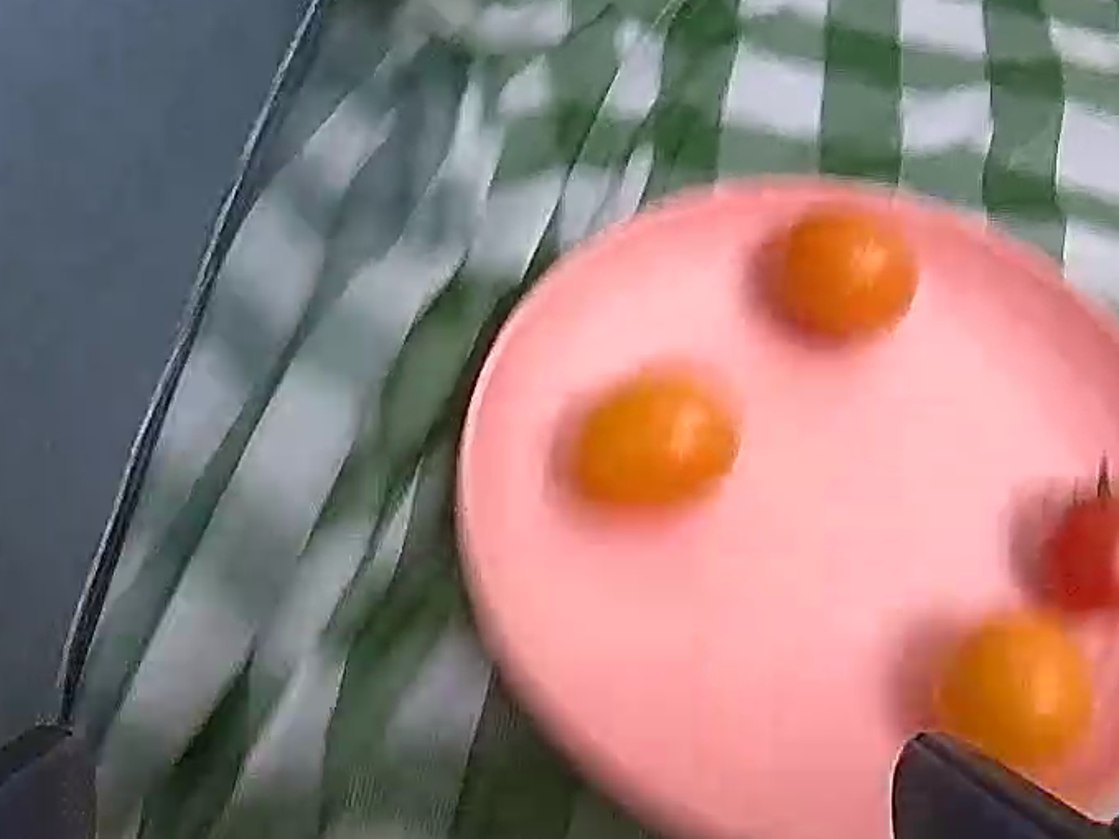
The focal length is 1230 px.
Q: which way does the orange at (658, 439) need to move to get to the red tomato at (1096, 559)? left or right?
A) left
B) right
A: B
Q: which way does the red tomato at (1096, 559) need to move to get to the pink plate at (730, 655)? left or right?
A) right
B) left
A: B
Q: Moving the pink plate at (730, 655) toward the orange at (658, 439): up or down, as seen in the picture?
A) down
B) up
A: B
